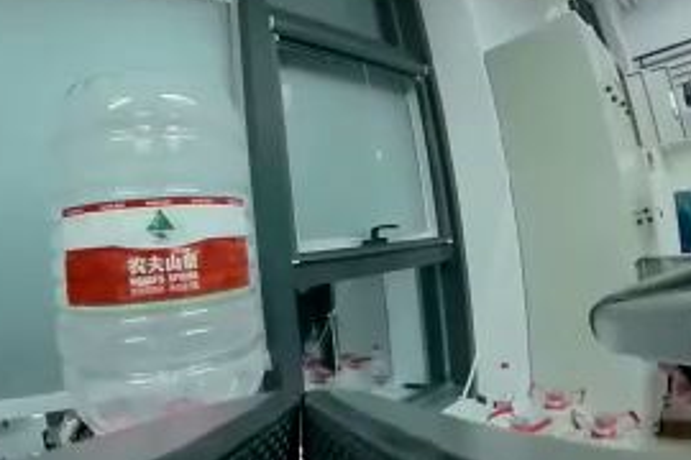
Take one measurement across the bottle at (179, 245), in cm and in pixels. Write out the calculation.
True span ≈ 20.0 cm
Edges: (57, 256), (251, 239)
Span in pixels = √((251 - 57)² + (256 - 239)²) = 195 px
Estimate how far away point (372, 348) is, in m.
1.852
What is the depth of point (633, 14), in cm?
460.2
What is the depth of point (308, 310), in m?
1.722
